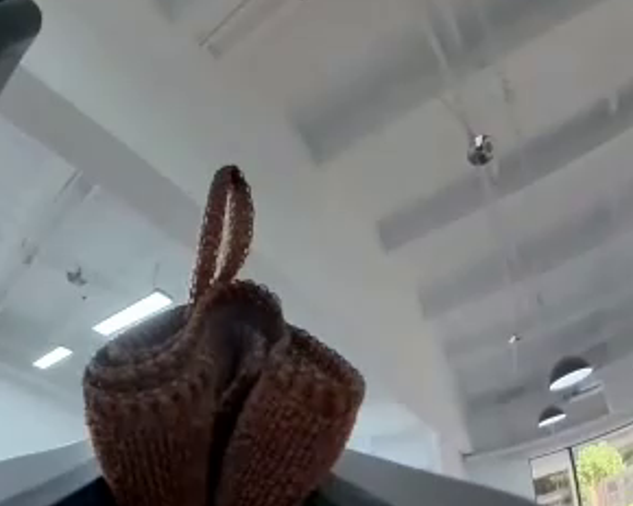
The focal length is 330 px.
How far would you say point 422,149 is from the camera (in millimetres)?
2894

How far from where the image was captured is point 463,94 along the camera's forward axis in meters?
2.51

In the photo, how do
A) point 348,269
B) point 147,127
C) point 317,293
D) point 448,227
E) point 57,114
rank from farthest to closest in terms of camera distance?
1. point 448,227
2. point 348,269
3. point 317,293
4. point 147,127
5. point 57,114

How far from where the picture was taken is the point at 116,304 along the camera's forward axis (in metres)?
3.91

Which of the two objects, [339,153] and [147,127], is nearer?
[147,127]

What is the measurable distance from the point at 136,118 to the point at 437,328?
4.67 m

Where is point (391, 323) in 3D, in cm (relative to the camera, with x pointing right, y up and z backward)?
(68.6, -62.2, -306.5)

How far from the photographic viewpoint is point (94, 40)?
993 millimetres

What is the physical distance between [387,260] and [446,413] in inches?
96.81

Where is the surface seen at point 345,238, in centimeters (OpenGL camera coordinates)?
(22.9, 10.9, -266.8)

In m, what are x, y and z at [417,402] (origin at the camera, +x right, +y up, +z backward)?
(1.060, -1.433, -3.237)

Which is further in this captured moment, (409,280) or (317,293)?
(409,280)

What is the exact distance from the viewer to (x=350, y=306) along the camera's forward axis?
2.21 m

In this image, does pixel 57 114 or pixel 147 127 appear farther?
pixel 147 127

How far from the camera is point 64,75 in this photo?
0.80 metres

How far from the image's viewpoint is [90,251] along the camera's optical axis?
312.9cm

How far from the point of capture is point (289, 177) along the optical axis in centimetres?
209.6

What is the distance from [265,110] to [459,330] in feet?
13.53

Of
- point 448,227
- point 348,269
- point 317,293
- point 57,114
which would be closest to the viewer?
point 57,114

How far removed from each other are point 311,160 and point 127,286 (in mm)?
2766

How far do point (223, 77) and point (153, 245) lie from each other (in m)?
2.05

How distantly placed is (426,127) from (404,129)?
0.18 m

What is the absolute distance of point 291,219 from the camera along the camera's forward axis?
1871 millimetres
